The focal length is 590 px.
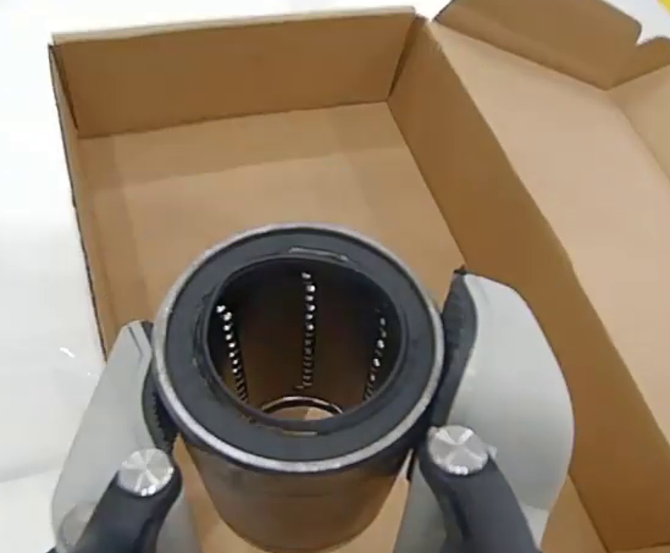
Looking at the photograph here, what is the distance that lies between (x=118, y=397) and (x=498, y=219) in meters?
0.254

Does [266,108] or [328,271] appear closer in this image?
[328,271]

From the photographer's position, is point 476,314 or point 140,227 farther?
point 140,227

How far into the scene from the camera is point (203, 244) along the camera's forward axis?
32.0cm

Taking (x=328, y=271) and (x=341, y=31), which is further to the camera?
(x=341, y=31)

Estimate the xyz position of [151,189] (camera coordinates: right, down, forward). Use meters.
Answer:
(-0.106, -0.049, 0.332)

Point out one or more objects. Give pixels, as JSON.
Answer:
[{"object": "black cylindrical bearing", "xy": [297, 387]}]

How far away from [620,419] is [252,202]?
0.223 metres

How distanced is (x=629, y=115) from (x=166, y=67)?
0.345 metres

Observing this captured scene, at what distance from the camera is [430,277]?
33.4 cm

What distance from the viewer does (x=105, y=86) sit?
320mm

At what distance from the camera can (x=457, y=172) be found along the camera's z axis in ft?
1.126

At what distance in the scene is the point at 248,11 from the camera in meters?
0.434

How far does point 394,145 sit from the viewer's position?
38.2 cm

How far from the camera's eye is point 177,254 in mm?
314

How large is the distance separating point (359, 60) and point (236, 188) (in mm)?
112

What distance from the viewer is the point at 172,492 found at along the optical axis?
0.272ft

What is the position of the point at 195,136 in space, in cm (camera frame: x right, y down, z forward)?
(-8.6, -8.4, 35.8)
